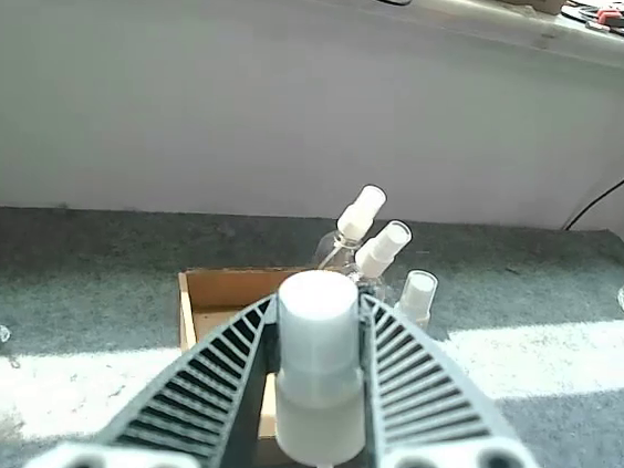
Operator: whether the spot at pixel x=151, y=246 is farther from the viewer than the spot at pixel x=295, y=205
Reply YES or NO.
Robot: NO
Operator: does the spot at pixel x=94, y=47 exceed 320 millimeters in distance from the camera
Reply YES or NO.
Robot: YES
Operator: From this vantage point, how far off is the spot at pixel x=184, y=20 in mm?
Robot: roughly 414 millimeters
